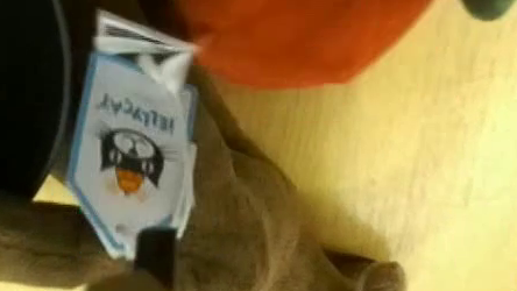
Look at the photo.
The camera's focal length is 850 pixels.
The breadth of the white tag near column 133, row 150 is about 32mm.
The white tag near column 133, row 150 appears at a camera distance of 228mm.
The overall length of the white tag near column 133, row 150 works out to 61mm.
